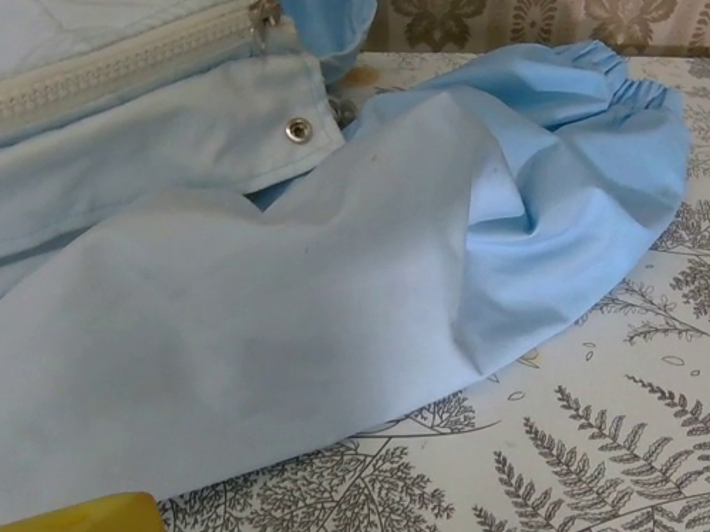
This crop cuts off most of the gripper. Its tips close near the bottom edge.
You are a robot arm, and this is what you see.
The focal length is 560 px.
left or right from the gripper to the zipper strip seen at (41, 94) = left
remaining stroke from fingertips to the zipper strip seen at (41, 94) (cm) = 12.0
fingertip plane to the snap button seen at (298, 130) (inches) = 7.0
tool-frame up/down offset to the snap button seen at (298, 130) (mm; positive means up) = 40
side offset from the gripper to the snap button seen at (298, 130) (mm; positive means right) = -58
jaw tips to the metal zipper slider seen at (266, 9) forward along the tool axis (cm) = 17.6
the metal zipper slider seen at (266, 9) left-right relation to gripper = left
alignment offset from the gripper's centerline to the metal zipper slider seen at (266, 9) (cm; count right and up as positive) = [-6.5, 8.6]
